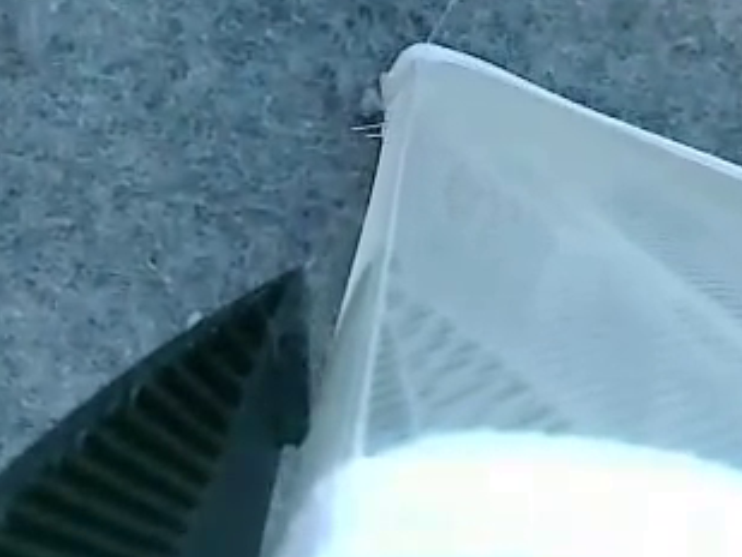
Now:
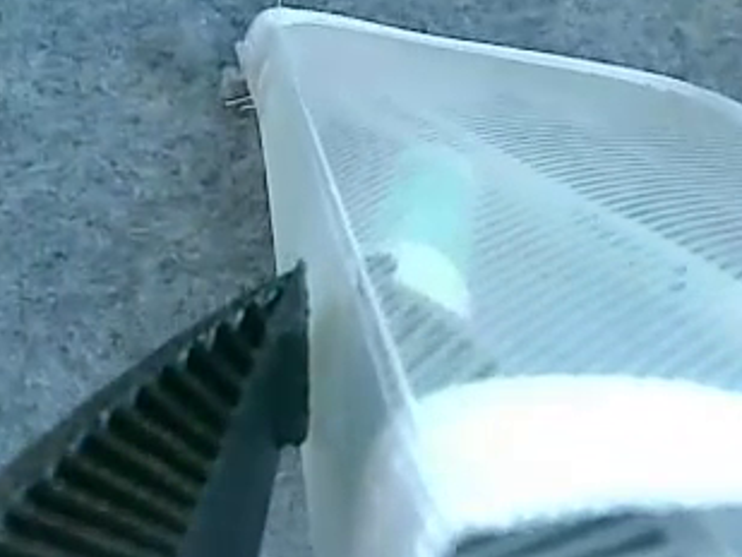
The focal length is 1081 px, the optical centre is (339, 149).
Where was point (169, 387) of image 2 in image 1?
on the gripper
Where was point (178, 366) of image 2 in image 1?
on the gripper
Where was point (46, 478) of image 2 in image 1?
on the gripper
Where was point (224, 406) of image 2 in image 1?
on the gripper
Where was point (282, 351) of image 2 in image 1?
on the gripper
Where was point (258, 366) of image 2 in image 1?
on the gripper
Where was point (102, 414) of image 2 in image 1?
on the gripper
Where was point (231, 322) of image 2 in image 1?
on the gripper
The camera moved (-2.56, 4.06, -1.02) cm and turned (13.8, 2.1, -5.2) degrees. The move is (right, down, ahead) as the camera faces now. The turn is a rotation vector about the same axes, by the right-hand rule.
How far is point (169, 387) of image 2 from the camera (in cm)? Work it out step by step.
Match in image 1: it moves with the camera, so can't triangulate
Depth ~ 11.5 cm
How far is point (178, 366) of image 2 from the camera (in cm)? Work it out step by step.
Match in image 1: it moves with the camera, so can't triangulate
Depth ~ 11.9 cm
